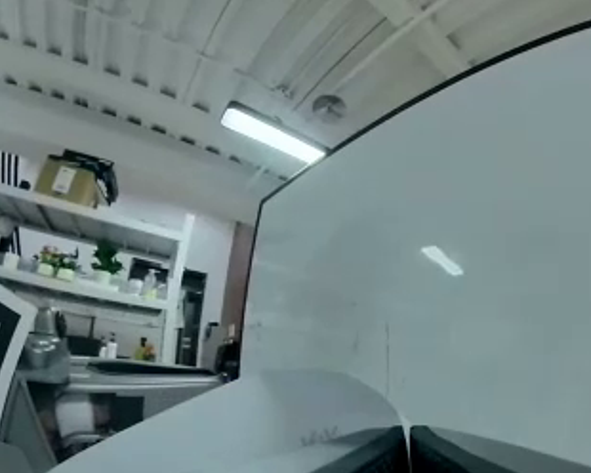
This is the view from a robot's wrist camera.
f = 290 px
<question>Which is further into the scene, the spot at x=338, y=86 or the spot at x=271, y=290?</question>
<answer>The spot at x=338, y=86.</answer>
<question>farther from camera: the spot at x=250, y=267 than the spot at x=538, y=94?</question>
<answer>Yes.</answer>
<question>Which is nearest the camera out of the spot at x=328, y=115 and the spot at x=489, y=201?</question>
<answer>The spot at x=489, y=201.</answer>
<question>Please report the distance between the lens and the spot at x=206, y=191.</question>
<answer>293.2 centimeters.</answer>
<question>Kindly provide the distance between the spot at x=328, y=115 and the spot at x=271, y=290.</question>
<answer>126.8 centimeters.</answer>
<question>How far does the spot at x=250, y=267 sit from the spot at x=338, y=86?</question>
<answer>129.1 centimeters.</answer>
